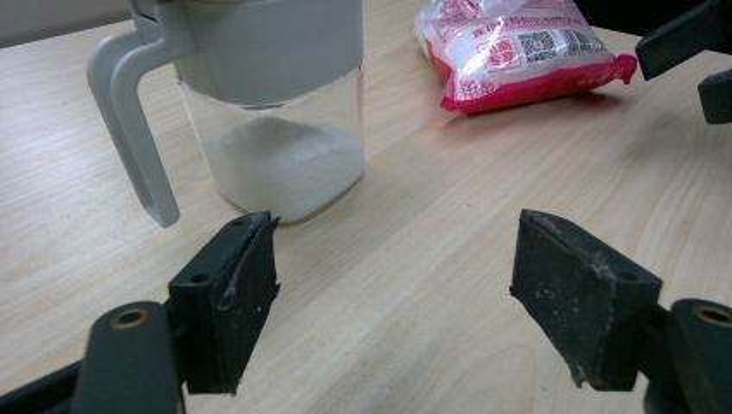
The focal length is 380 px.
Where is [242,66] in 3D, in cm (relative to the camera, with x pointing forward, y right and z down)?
(13.2, -4.4, -5.0)

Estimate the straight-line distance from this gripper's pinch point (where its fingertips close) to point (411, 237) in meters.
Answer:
0.070

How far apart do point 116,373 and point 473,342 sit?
0.397 feet

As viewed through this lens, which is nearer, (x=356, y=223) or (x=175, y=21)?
(x=175, y=21)

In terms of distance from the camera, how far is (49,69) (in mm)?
339

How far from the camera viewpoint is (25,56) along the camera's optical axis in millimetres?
364

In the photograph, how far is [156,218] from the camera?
0.156 m

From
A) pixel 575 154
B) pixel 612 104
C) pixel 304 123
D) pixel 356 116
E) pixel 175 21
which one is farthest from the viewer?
pixel 612 104

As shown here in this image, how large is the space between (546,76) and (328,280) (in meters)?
0.200

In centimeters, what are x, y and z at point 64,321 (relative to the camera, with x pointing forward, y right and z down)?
(15.0, -12.2, 4.6)

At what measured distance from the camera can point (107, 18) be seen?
1385mm

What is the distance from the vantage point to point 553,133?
249 millimetres

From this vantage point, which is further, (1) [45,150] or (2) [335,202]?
(1) [45,150]

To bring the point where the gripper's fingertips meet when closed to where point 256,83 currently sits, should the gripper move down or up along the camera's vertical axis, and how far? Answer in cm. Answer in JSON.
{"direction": "up", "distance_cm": 5.2}

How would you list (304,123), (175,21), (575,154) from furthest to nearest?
(575,154), (304,123), (175,21)

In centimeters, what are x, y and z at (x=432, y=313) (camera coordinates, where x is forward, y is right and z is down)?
(15.1, 2.7, 4.3)

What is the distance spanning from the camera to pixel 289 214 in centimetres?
18.2

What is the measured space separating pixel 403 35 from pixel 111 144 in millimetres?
288

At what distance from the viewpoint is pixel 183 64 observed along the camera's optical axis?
0.462 feet

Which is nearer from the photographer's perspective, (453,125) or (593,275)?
(593,275)

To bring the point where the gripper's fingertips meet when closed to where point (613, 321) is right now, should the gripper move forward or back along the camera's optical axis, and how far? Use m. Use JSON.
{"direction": "back", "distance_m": 0.049}

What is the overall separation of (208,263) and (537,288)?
72 mm

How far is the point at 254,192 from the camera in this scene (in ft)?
0.572

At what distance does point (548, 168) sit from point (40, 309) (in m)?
0.260

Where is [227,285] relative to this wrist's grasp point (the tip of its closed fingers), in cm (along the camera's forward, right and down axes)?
(-4.3, -3.6, 0.7)

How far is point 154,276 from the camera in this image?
0.166 m

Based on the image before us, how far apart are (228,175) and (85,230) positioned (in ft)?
0.273
